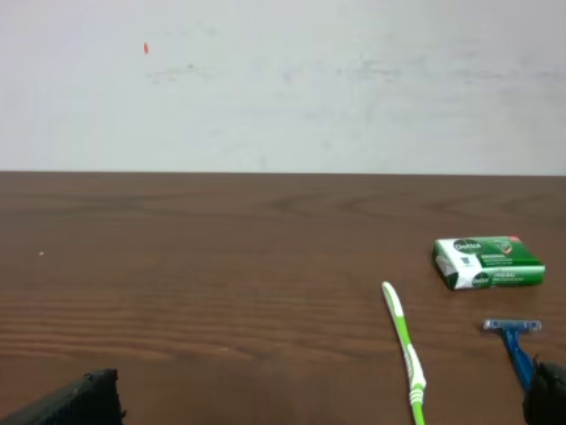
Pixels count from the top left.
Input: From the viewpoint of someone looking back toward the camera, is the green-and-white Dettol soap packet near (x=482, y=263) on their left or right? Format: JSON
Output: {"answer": "left"}
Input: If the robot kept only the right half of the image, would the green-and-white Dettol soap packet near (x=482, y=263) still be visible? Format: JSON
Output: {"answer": "yes"}
